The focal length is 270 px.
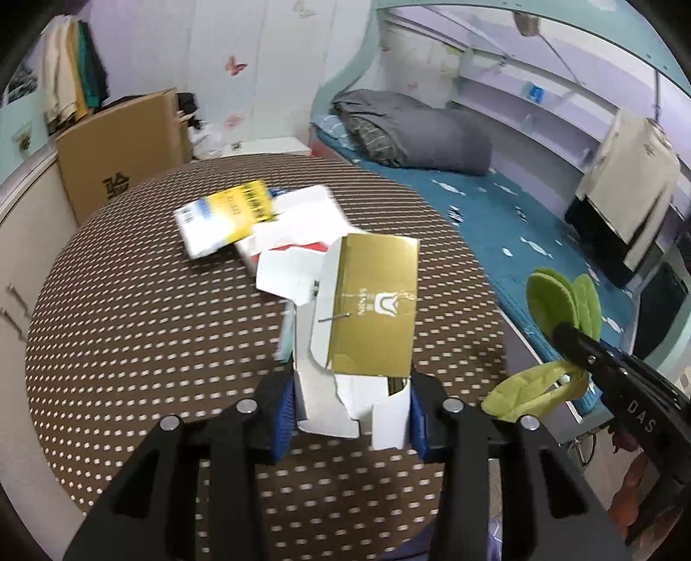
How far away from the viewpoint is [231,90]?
1.078 meters

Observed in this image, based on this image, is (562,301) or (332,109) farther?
(332,109)

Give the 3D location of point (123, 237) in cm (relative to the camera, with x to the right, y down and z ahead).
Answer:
(-28.5, -6.4, 24.2)

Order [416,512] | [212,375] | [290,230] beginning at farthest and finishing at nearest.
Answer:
[290,230]
[212,375]
[416,512]

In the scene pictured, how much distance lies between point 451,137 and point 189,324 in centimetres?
149.0

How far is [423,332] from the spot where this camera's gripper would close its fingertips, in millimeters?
111

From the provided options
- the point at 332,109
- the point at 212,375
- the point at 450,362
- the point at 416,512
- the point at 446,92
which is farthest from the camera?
the point at 446,92

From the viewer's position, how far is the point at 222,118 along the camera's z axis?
1.180 m

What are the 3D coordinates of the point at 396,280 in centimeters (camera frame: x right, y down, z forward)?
(1.7, -0.3, 9.2)

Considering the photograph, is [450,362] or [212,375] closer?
[212,375]

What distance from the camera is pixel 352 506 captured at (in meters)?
0.120

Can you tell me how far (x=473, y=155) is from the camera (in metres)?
1.291

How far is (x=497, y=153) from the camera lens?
1579 mm

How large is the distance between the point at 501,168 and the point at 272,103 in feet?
5.411

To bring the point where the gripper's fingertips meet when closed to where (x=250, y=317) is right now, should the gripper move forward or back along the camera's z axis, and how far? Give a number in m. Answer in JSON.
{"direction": "forward", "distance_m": 0.073}

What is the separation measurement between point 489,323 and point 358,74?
1.760 metres

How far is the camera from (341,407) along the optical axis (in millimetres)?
87

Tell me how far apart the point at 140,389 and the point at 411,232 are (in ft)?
1.077

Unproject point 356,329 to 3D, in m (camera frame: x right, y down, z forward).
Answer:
(0.003, 0.014, 0.089)

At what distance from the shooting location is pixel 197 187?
0.336 metres

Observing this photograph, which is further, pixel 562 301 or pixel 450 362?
pixel 450 362

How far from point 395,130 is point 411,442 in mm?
1312

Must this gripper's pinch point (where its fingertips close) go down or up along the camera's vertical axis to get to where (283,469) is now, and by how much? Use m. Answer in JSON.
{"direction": "down", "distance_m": 0.076}

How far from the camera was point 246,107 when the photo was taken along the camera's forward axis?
1201 millimetres

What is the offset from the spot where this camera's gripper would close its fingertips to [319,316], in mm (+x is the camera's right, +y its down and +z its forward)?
(-10, -25, -39)

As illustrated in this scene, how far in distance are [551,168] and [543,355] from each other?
1437 millimetres

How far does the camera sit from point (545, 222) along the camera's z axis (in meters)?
1.176
